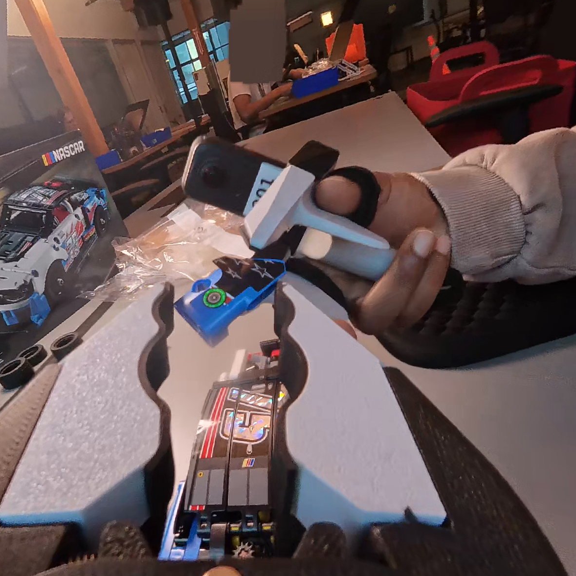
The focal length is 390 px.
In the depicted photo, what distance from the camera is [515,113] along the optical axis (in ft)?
3.158

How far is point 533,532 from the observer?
2.55 inches

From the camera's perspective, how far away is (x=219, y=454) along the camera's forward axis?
0.680ft

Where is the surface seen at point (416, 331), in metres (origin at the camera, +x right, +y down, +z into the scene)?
(0.099, 0.039, 0.340)

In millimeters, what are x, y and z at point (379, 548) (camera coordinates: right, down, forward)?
(13, 41, 60)

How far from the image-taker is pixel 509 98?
0.915 metres

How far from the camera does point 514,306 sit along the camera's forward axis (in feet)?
1.119

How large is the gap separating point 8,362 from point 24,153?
323mm

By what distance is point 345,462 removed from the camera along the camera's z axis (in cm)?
7.1

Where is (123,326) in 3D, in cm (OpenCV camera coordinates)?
(-4.6, 1.1, 10.0)

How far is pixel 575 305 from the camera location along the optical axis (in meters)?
0.331

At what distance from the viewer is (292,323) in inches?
4.32

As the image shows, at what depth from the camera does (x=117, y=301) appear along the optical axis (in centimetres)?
62.7
